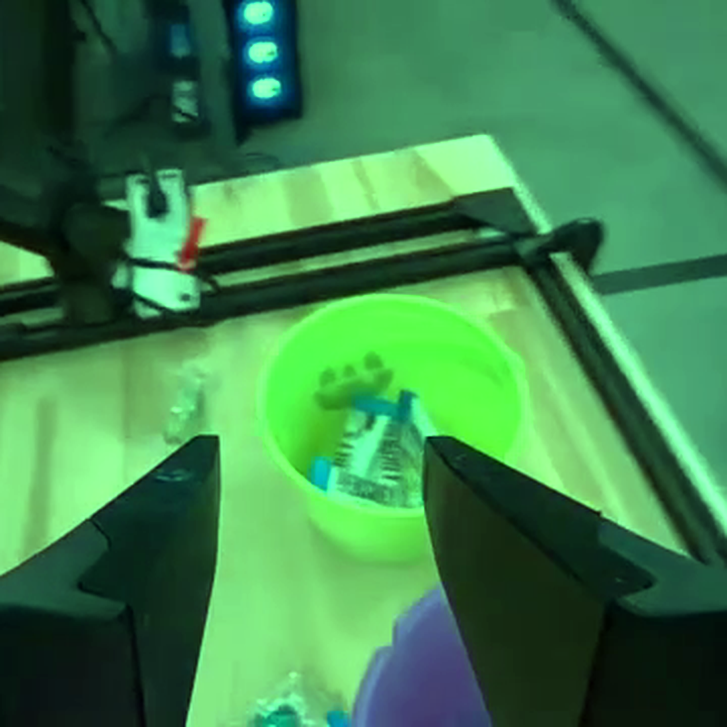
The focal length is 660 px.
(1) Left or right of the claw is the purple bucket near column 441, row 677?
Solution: right
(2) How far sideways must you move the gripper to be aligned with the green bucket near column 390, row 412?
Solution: right by 67 mm
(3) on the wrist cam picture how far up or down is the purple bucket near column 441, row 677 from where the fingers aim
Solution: down by 207 mm
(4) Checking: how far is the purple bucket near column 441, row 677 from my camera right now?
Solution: 325 mm
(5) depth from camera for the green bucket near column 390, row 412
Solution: 446 mm
